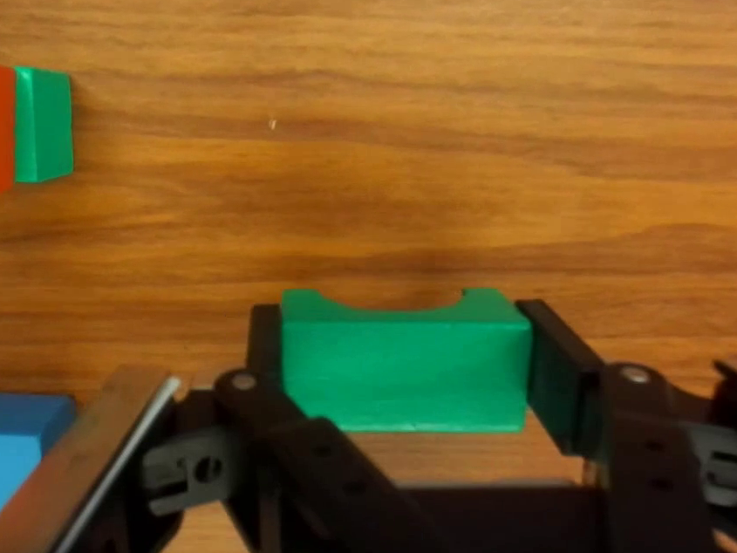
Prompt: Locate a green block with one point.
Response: (405, 376)

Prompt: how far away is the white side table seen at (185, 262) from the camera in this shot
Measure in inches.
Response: Not in view.

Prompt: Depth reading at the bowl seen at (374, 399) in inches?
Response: Not in frame.

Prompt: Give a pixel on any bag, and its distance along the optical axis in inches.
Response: Not in frame.

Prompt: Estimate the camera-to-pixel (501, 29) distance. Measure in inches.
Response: 7.8 in.

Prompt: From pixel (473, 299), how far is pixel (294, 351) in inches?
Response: 2.1 in.

